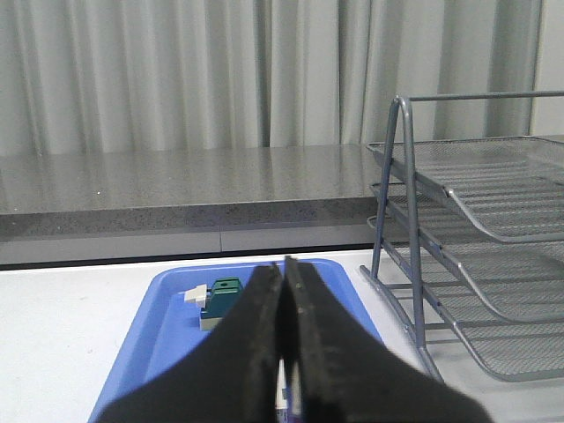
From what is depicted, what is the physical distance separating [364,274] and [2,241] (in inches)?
22.61

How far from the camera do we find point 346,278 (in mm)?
576

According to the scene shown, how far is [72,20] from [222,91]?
16.79 inches

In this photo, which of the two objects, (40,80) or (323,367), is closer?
(323,367)

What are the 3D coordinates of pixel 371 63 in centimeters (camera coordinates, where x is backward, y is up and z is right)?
(-123.3, 36.4, 25.2)

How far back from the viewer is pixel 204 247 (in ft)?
2.40

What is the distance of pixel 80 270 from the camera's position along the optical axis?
693 millimetres

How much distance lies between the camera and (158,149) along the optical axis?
1.24 metres

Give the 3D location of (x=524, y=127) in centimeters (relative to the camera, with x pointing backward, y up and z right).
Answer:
(-131.9, 19.5, 73.3)

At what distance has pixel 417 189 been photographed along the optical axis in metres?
0.46

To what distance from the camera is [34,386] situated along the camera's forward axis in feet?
1.42

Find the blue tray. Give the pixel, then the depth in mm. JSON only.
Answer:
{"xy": [167, 317], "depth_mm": 542}

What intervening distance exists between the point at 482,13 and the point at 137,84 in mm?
990

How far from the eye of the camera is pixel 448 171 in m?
0.62

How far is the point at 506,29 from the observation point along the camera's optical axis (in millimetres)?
1259

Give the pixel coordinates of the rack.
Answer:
(476, 247)

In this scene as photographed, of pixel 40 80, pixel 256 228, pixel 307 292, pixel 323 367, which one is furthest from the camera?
pixel 40 80

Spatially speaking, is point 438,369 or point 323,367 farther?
point 438,369

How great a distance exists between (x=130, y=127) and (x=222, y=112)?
0.894ft
